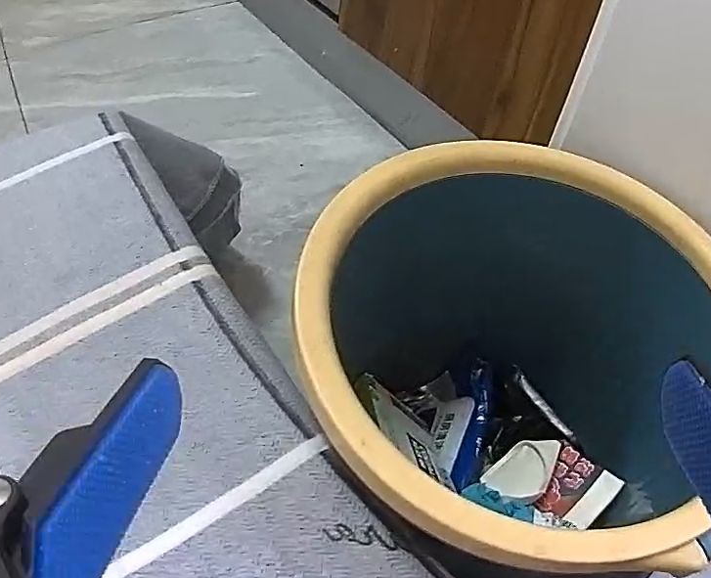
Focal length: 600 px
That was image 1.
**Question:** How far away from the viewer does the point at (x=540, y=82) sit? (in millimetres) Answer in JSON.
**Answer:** {"answer_mm": 543}

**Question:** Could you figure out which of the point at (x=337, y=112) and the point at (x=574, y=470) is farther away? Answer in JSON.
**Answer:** {"answer": "point at (x=337, y=112)"}

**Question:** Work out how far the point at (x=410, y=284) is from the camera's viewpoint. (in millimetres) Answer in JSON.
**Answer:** {"answer_mm": 398}

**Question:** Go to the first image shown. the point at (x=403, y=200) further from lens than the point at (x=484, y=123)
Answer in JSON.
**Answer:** {"answer": false}

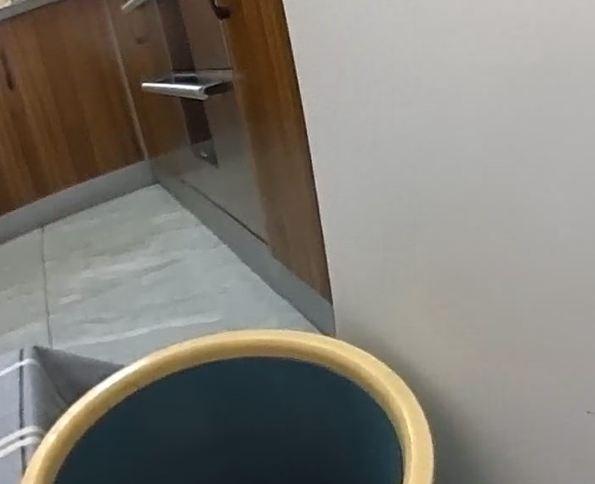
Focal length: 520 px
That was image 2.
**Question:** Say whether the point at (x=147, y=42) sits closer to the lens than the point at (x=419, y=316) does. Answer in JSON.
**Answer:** {"answer": false}

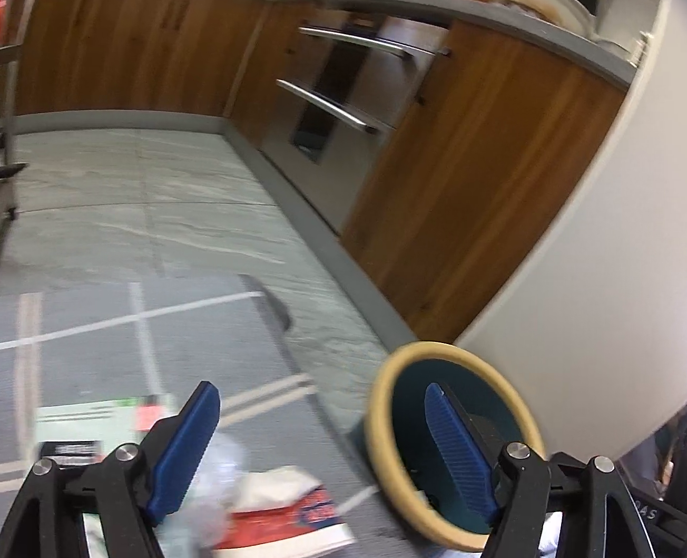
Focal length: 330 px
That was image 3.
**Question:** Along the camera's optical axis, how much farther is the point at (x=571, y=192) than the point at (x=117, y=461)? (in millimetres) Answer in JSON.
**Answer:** {"answer_mm": 362}

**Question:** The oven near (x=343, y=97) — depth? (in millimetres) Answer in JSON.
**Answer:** {"answer_mm": 795}

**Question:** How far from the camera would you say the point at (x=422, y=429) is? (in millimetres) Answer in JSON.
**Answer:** {"answer_mm": 454}

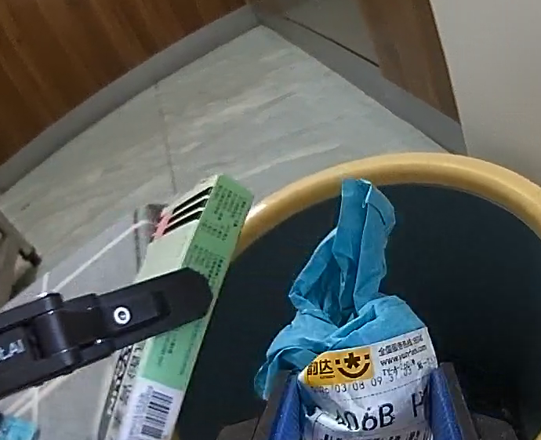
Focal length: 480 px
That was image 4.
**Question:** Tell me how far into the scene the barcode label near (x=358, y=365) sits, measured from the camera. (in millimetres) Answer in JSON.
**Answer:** {"answer_mm": 111}

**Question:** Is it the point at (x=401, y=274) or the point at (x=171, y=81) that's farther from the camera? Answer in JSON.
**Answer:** {"answer": "point at (x=171, y=81)"}

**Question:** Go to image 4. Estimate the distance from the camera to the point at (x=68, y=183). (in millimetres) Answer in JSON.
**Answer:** {"answer_mm": 1406}

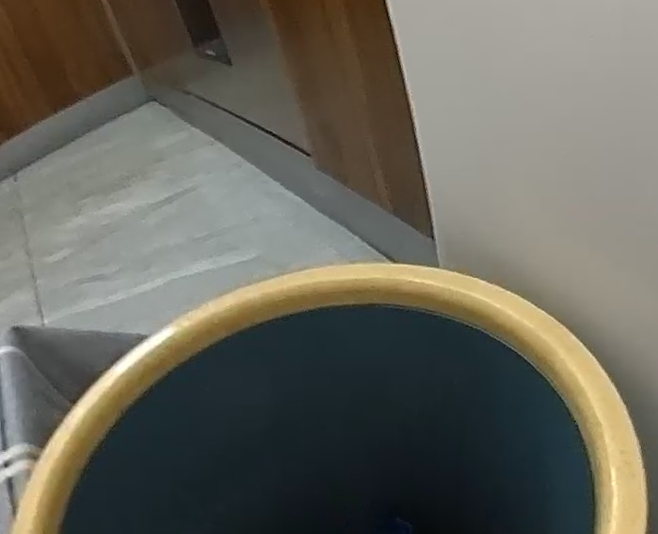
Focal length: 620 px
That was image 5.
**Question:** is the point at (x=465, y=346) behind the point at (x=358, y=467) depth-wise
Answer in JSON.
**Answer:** {"answer": false}

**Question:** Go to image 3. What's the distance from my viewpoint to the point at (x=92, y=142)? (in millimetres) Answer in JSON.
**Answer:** {"answer_mm": 940}

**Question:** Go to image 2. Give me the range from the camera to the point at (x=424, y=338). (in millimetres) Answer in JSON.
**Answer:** {"answer_mm": 319}

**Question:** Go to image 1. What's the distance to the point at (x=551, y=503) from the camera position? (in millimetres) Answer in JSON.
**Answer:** {"answer_mm": 374}

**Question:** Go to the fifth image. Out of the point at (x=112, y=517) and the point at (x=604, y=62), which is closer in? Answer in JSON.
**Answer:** {"answer": "point at (x=604, y=62)"}

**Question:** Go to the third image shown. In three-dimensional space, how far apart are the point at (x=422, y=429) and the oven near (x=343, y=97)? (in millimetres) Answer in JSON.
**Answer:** {"answer_mm": 814}

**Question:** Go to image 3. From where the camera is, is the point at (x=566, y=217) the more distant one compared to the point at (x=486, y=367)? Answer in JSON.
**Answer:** {"answer": false}

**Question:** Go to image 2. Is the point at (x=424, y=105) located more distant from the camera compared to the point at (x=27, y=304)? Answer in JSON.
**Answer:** {"answer": false}

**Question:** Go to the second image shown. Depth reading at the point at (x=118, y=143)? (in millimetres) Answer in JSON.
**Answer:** {"answer_mm": 1753}

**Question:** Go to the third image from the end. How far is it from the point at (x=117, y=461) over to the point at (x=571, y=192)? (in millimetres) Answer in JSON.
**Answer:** {"answer_mm": 592}

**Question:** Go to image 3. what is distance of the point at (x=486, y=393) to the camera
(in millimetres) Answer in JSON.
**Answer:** {"answer_mm": 398}

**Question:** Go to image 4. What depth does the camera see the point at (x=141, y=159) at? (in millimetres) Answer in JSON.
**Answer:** {"answer_mm": 1247}

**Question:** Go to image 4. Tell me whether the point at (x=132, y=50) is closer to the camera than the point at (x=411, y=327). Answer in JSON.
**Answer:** {"answer": false}

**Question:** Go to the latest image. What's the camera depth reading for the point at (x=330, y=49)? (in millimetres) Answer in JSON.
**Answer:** {"answer_mm": 608}

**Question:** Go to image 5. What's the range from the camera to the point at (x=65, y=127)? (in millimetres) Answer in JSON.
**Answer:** {"answer_mm": 1617}

